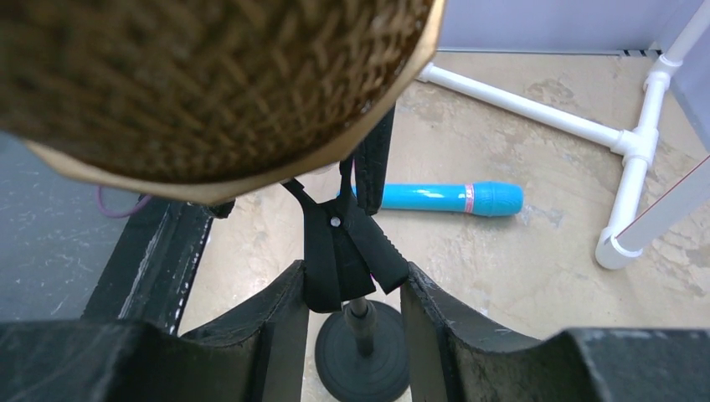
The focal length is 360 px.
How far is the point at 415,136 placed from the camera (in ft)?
1.839

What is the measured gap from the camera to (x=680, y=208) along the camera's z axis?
0.326 m

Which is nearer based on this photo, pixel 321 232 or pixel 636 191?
pixel 321 232

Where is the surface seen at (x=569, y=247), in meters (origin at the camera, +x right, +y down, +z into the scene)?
(0.261, 0.052, 0.453)

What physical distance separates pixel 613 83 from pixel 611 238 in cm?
35.5

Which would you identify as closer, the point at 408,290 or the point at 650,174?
the point at 408,290

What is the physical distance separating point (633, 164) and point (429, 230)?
0.965ft

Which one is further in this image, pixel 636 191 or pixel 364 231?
pixel 636 191

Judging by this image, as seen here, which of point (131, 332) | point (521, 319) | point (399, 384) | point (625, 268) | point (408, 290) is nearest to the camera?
point (131, 332)

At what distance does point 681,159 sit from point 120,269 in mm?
781

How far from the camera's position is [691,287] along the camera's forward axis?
0.420 meters

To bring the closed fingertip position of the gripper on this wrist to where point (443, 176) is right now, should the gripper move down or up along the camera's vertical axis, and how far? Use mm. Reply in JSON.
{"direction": "up", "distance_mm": 68}

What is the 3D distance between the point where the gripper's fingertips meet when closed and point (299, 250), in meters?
0.323

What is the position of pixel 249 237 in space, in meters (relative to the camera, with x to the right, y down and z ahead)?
(-0.146, 0.041, 0.473)

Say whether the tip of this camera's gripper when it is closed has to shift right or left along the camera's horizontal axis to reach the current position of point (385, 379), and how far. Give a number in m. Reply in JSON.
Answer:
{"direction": "right", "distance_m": 0.026}

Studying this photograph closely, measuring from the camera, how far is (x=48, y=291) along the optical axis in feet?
1.421

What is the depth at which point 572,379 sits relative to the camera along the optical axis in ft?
0.111

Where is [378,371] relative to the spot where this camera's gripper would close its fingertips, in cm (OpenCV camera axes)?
(1.9, 14.4, 22.4)

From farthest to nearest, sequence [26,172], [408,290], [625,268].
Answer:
[26,172] > [625,268] > [408,290]

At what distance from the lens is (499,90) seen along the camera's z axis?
0.571m

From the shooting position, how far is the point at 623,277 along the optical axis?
0.429 meters

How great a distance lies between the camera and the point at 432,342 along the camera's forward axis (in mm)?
78

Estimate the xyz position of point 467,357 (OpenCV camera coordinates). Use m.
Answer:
(0.016, 0.023, 0.055)

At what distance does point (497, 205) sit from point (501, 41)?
43.3 centimetres

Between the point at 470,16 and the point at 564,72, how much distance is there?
20.1 centimetres

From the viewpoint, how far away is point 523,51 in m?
0.671

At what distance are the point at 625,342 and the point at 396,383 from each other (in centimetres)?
37.4
